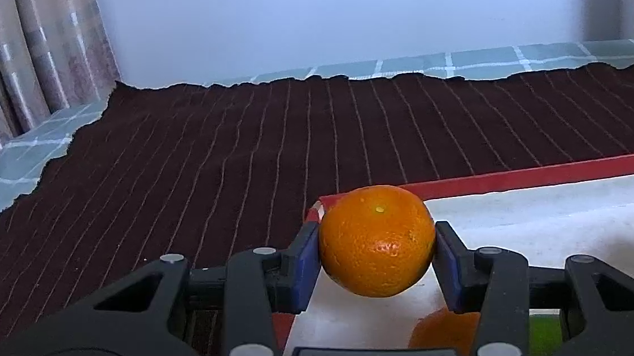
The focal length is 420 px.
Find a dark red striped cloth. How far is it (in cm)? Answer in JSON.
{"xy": [200, 172], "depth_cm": 35.0}
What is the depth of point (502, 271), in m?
0.092
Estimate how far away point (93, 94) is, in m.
0.966
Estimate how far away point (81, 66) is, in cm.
92.0
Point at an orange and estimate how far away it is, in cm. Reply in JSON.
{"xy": [375, 238], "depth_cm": 12.8}
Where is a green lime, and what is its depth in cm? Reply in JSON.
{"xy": [545, 330], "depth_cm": 13.5}
